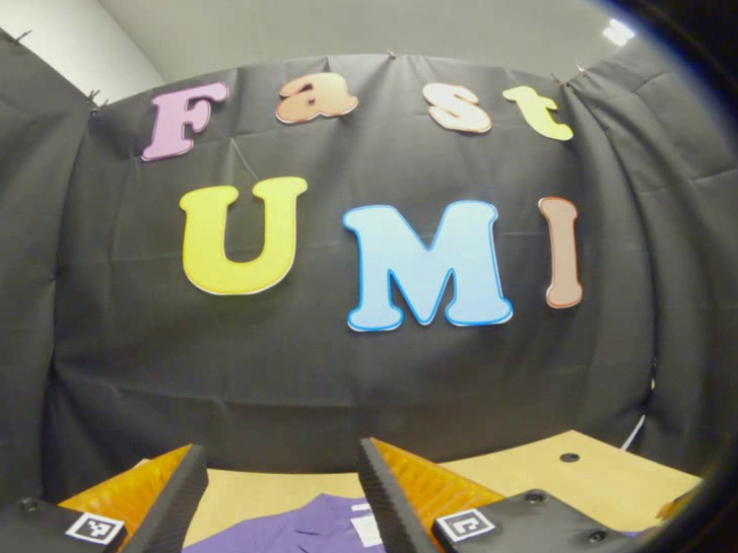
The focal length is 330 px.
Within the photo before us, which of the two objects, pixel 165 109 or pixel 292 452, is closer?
pixel 292 452

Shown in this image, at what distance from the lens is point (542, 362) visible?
694 millimetres

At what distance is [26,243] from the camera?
1.964ft

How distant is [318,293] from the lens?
2.501 ft

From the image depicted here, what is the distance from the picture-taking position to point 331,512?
43.5 cm

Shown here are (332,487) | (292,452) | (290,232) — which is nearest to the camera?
(332,487)

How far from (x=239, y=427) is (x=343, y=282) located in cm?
48.4

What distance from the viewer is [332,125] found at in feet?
2.952

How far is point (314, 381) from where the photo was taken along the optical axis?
70.9 centimetres

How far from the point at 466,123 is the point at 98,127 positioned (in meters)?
1.438

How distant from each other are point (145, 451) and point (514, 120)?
1.608 m

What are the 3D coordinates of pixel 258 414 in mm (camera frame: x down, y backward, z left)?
(378, -680, 250)

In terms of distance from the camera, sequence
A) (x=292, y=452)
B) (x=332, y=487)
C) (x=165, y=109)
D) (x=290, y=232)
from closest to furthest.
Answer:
(x=332, y=487) → (x=292, y=452) → (x=290, y=232) → (x=165, y=109)

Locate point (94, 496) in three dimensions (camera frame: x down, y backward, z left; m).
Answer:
(0.085, -0.053, 0.084)

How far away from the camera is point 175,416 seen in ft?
2.169

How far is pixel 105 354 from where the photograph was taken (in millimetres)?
681

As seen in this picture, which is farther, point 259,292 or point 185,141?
point 185,141

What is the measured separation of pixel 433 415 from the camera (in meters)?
0.689

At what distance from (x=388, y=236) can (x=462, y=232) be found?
0.187m

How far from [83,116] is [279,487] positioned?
1.793 metres

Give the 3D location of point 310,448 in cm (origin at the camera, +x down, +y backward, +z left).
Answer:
(46.6, -66.6, 11.7)

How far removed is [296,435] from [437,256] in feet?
1.928

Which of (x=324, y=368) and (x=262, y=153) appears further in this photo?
(x=262, y=153)
